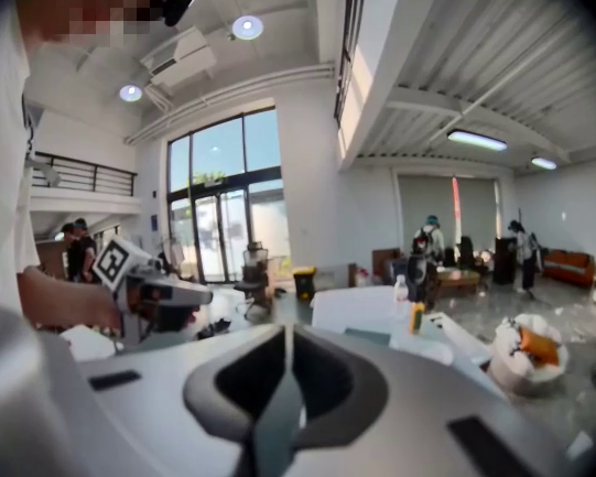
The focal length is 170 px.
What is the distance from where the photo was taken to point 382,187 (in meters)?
3.284

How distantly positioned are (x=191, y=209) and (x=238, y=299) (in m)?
2.811

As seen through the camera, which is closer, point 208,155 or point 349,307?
point 349,307

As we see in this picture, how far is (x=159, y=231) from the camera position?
3.853 meters

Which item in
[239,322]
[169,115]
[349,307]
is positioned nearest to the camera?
[349,307]

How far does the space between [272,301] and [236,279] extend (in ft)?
4.906

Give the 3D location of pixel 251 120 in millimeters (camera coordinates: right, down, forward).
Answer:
(-1192, -3161, 3808)

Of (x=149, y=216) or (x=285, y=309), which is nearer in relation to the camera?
(x=285, y=309)

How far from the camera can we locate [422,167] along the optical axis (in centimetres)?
315.5

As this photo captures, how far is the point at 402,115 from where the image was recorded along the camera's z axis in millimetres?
1696

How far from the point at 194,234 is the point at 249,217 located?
166.9 centimetres

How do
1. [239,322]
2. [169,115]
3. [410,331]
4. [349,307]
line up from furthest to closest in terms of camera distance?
[169,115]
[239,322]
[349,307]
[410,331]

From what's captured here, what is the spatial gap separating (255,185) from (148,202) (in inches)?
136.53

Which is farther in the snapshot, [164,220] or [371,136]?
[164,220]

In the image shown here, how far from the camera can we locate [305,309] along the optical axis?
254.1 centimetres

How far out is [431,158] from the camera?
2987 millimetres

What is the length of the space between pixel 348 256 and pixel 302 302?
4.515ft

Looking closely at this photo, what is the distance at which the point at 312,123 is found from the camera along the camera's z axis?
3.363m

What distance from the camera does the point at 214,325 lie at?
1.777m

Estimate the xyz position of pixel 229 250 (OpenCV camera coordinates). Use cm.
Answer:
(-172.2, 29.9, 395.8)

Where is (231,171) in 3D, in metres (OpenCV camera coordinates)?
(-1.676, -1.741, 3.904)

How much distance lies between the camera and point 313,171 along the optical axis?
134.34 inches

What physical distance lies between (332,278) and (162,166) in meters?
5.688
